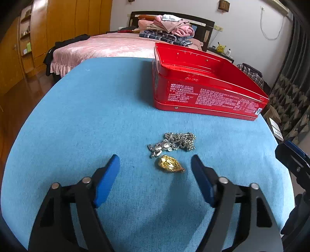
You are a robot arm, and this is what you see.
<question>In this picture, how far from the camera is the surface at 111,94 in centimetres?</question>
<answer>19.3</answer>
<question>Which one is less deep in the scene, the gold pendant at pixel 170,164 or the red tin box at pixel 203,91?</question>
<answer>gold pendant</answer>
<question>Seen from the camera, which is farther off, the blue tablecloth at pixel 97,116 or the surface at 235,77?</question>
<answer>surface at 235,77</answer>
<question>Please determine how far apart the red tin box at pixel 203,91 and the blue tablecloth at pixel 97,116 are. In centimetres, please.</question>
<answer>15.6</answer>
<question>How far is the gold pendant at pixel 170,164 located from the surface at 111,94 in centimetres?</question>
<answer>15.2</answer>
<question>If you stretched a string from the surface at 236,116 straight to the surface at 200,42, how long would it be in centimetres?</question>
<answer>222.8</answer>
